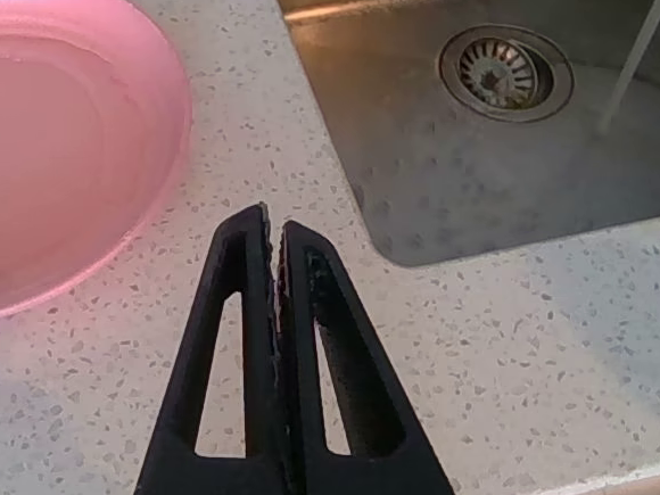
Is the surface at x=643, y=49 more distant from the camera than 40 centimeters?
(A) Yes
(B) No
(A) Yes
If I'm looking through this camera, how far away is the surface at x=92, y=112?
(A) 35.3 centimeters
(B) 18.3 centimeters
(A) 35.3 centimeters
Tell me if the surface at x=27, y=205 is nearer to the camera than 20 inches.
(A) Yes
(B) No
(A) Yes
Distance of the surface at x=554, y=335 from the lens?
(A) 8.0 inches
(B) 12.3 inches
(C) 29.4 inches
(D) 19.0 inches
(B) 12.3 inches
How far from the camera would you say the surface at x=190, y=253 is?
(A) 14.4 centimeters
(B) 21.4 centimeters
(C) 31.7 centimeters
(C) 31.7 centimeters
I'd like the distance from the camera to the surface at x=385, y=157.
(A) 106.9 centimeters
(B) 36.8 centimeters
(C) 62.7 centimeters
(C) 62.7 centimeters
